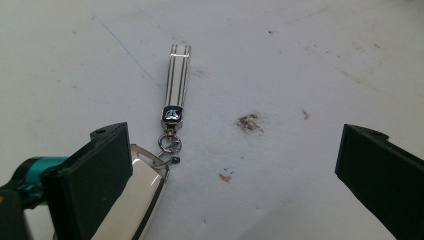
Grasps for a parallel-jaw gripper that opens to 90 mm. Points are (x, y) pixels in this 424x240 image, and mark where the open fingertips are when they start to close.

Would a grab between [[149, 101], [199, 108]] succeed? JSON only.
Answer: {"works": true}

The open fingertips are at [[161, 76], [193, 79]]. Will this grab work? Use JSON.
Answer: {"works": true}

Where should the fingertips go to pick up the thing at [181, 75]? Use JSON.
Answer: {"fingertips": [[153, 94], [196, 97]]}

